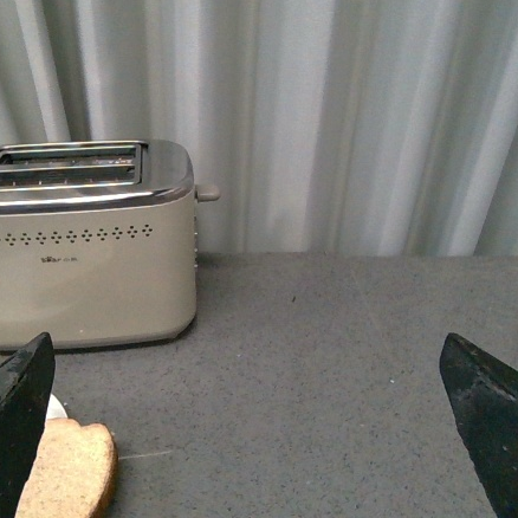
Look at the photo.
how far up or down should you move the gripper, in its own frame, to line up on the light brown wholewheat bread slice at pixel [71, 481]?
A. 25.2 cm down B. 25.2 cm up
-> A. 25.2 cm down
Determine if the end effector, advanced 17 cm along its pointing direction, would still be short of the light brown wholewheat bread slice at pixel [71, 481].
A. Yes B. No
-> B. No
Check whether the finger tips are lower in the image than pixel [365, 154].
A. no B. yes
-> B. yes
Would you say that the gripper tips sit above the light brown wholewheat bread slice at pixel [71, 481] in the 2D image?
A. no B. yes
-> B. yes
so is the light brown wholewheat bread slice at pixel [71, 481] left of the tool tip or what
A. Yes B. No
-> A. Yes
